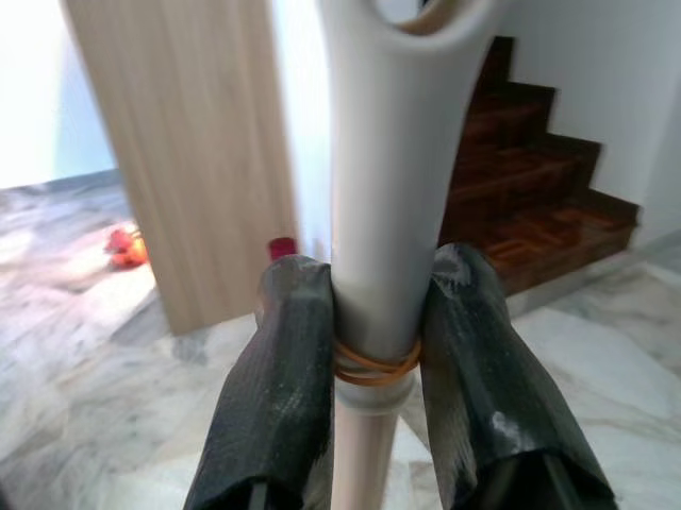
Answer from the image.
Query: Give me the depth of the spot at x=31, y=464. Measure in cm.
Result: 98.1 cm
Query: Can you tell if the spot at x=64, y=362 is closer to the camera than the spot at x=105, y=461? Yes or no?
Result: no
Query: the depth at the spot at x=204, y=28 (cm)?
Result: 102.0 cm
Query: the depth at the spot at x=108, y=78 (cm)?
Result: 98.3 cm
